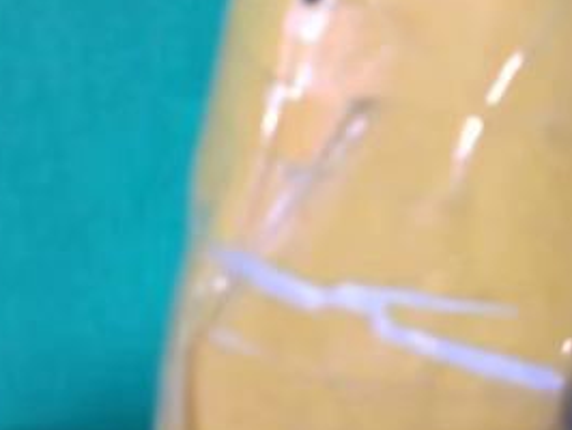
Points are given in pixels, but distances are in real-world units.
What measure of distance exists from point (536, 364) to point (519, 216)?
10 mm

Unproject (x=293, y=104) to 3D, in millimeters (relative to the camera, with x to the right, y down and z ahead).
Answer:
(1, -7, 88)

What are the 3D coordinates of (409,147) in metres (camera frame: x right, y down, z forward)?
(0.008, -0.005, 0.088)

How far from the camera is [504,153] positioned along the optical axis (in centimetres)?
8.8

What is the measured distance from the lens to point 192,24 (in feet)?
0.356

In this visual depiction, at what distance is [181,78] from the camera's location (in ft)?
0.361

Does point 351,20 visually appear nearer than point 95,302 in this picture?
Yes

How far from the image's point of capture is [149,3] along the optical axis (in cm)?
10.8

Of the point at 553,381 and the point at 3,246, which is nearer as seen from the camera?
the point at 553,381

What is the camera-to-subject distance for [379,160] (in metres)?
0.088

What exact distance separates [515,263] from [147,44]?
3.8 cm

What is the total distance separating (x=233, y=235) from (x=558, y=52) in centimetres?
2.5

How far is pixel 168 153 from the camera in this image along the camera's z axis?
0.368 feet

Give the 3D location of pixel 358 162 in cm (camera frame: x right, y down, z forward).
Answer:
(0.5, -0.4, 8.8)

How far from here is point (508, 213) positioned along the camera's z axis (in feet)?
0.292

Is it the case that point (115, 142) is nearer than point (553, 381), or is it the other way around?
point (553, 381)

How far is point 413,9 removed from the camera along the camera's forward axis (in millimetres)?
85

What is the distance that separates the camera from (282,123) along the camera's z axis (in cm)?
8.9

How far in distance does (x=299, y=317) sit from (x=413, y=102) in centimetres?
1.7

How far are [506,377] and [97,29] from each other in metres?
0.045
